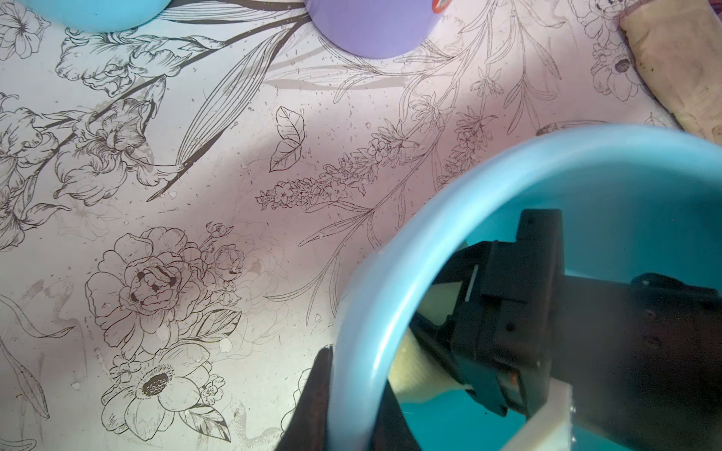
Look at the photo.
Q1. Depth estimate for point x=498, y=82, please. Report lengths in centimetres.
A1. approx. 29.2 centimetres

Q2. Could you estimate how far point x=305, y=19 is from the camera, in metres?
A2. approx. 0.275 metres

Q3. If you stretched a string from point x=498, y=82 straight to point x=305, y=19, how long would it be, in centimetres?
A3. approx. 22.8 centimetres

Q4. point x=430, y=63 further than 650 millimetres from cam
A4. no

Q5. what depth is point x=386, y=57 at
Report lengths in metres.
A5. approx. 0.277 metres

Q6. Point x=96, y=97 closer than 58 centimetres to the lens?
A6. yes

